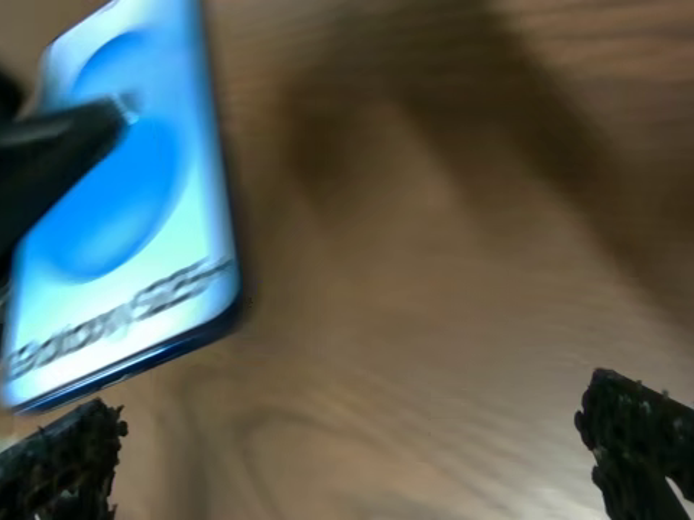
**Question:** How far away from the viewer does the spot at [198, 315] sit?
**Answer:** Roughly 9.6 cm

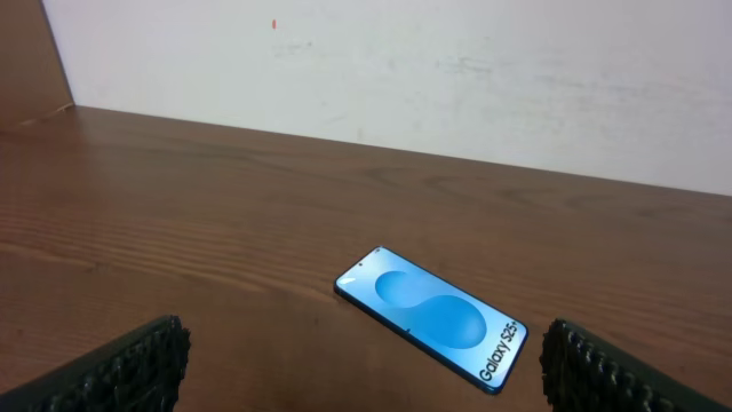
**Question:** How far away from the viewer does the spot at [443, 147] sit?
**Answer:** Roughly 60.1 cm

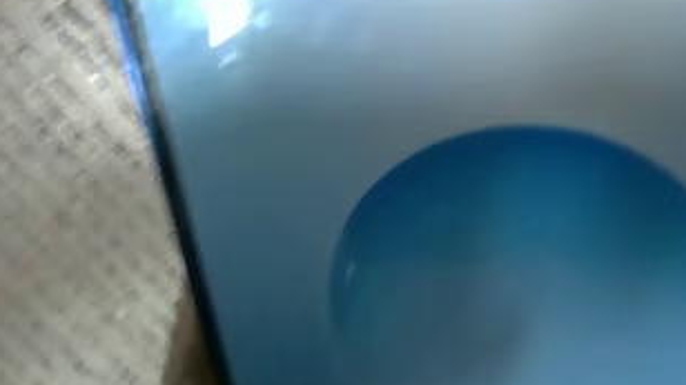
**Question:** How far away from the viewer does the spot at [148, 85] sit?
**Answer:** Roughly 7.7 cm

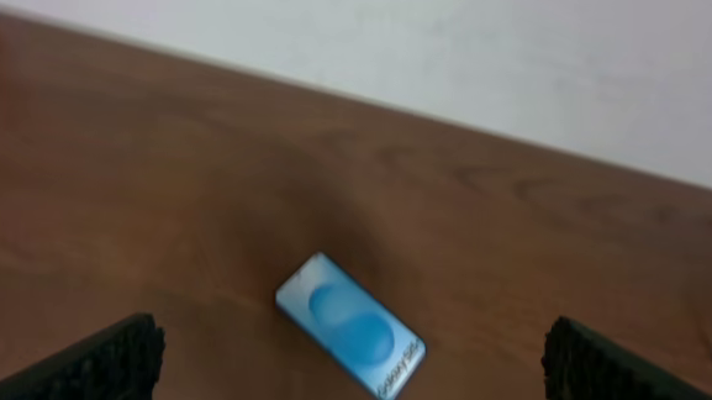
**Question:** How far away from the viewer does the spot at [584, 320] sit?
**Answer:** Roughly 48.4 cm

